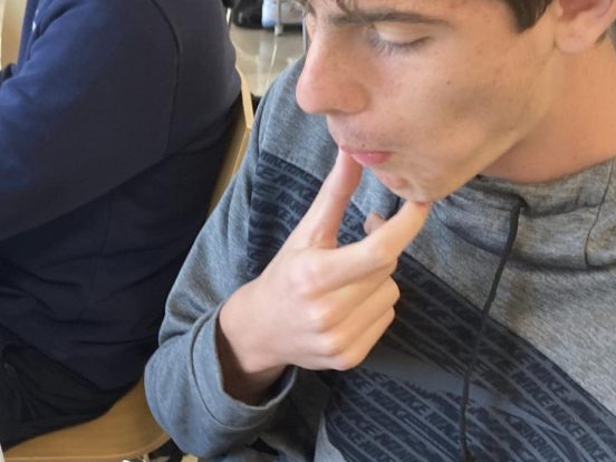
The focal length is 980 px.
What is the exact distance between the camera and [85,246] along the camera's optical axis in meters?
1.22

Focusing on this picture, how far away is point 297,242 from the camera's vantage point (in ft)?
2.45

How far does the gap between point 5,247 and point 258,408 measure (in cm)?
58

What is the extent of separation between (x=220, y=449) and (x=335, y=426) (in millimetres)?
110

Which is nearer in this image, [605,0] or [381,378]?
[605,0]

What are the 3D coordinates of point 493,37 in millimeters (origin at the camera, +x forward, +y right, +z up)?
(621, 108, 114)

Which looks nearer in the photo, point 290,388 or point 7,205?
point 290,388

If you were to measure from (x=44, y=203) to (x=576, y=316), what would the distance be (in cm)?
59

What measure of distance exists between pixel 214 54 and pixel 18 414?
20.5 inches

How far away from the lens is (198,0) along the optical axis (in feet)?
3.71

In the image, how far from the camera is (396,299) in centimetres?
76

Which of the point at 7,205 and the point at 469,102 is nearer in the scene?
the point at 469,102

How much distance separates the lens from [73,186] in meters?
1.07

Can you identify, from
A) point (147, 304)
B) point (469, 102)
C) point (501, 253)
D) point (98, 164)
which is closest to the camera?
point (469, 102)

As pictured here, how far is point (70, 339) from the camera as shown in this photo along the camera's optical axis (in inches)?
49.5

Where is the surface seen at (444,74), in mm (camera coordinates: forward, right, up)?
(624, 81, 94)

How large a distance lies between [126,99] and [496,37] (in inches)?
21.4

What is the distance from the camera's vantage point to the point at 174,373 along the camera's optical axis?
881 mm

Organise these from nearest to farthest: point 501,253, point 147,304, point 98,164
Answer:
point 501,253 → point 98,164 → point 147,304

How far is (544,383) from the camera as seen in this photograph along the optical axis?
73cm

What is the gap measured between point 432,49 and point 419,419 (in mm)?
321

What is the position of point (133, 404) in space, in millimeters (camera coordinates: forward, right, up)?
(1320, -239, -238)

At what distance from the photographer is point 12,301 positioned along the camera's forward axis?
126cm
